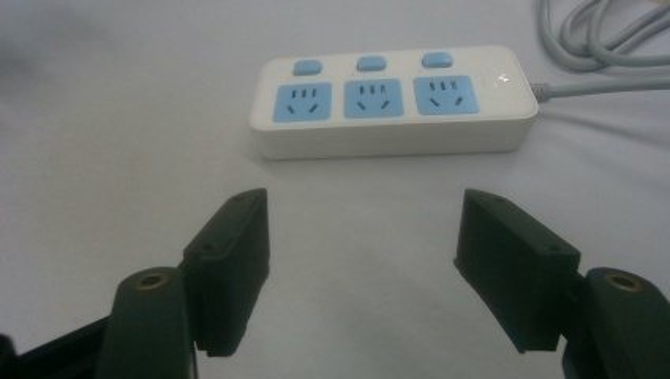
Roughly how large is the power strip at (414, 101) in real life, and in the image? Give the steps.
Physical size ≈ 16.4 cm
Edge pixels: (253, 110), (533, 96)
Size in the image = √((533 - 253)² + (110 - 96)²) = 280 px
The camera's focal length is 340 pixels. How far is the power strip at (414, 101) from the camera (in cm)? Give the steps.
Depth = focal length · physical size / size in the image = 340 · 16.4 / 280 = 19.9 cm
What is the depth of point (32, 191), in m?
0.225
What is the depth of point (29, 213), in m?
0.215
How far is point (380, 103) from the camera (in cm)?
20.2
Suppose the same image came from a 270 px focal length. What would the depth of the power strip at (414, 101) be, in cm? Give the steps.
Depth = focal length · physical size / size in the image = 270 · 16.4 / 280 = 15.8 cm
